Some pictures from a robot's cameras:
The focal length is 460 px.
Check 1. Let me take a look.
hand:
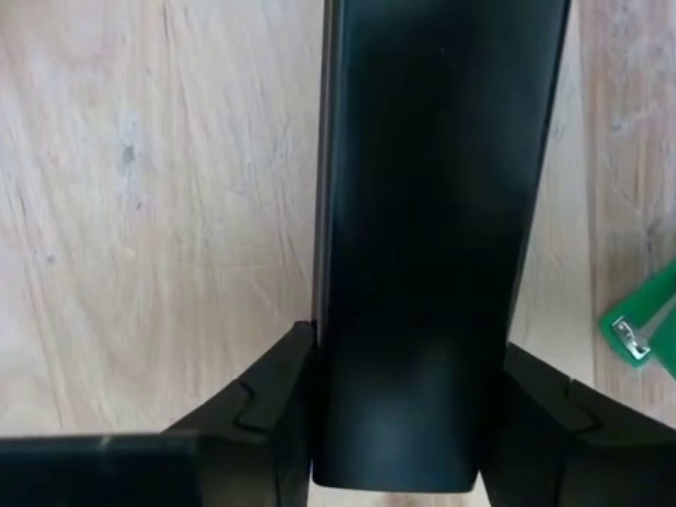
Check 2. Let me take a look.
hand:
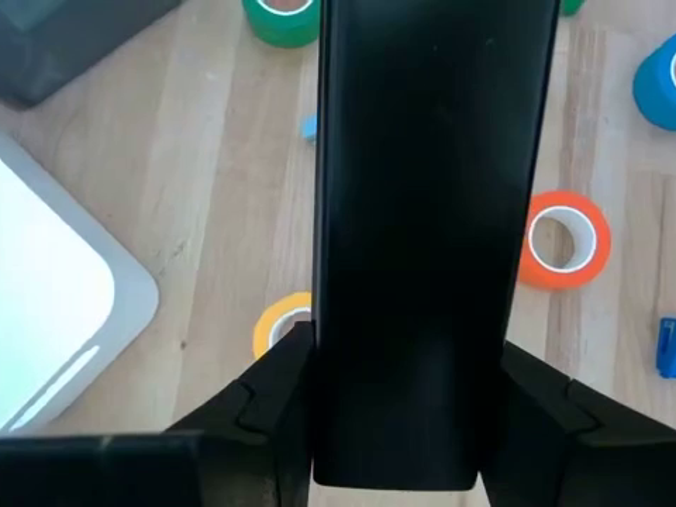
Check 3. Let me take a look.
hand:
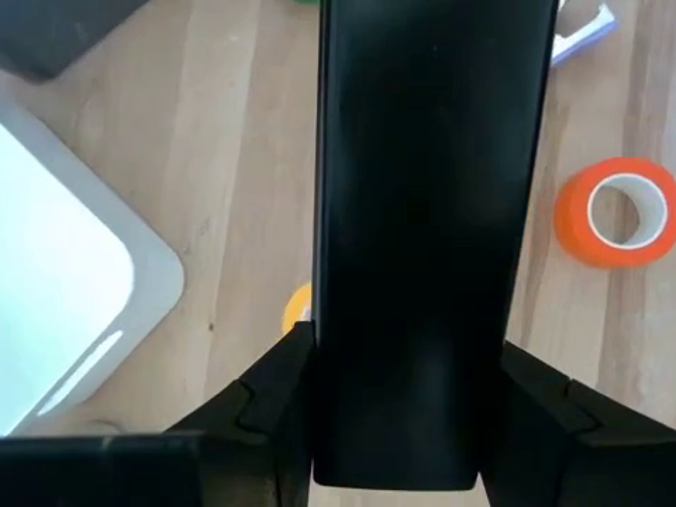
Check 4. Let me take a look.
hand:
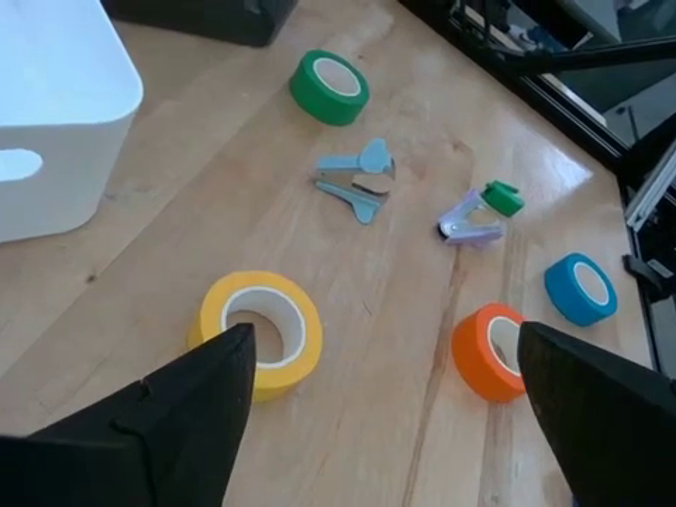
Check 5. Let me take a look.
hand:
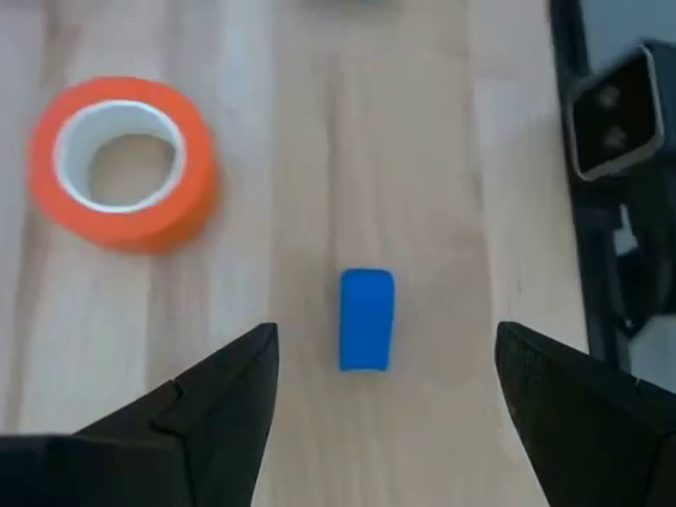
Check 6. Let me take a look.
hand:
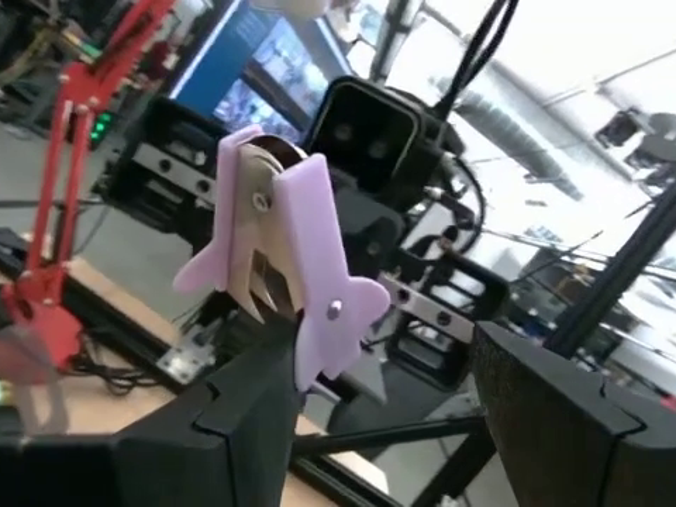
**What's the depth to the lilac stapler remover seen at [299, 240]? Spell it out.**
Eight centimetres.

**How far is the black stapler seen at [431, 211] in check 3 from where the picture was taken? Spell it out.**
Seven centimetres.

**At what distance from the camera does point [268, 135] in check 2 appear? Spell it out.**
Thirty-two centimetres.

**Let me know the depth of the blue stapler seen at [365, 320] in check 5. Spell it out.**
Seventeen centimetres.

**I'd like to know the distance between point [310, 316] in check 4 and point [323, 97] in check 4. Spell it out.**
Twenty centimetres.

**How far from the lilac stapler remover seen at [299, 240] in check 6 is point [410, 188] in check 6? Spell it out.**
Fifteen centimetres.

